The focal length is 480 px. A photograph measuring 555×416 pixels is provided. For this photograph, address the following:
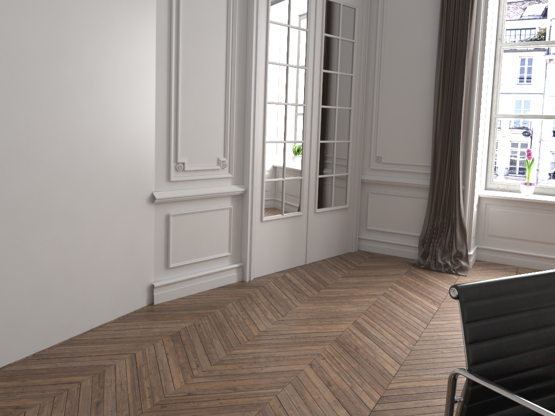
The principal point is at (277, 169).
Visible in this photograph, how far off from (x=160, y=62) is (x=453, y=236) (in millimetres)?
3118

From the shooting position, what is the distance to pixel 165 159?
3.45 meters

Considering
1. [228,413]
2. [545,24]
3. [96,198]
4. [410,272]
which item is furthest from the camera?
[545,24]

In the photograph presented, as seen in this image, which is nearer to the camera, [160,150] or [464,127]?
[160,150]

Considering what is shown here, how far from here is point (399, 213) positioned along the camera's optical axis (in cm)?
495

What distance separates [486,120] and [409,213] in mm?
1209

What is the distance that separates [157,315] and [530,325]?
254 cm

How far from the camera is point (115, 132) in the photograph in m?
3.07

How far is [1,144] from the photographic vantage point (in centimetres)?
244

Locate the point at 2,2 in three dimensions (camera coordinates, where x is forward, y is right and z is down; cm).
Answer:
(239, -137, -83)

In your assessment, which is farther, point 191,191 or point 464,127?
point 464,127

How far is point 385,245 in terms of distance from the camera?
5.03 m

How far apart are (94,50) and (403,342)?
2.61m

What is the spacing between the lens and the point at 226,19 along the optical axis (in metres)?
3.73

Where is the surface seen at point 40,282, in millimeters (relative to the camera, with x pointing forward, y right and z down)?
(2694, -1331, 638)

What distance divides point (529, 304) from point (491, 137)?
4.13 m

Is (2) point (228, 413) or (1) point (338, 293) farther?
(1) point (338, 293)

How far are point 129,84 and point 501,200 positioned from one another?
3.71 metres

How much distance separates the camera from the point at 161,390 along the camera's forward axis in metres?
2.36

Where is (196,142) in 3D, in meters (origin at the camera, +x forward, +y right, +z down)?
(3.63, -0.61, -0.20)

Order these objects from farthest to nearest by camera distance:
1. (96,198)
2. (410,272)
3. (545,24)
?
(545,24) → (410,272) → (96,198)

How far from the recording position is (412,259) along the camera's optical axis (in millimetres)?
4860

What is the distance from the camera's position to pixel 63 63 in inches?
107
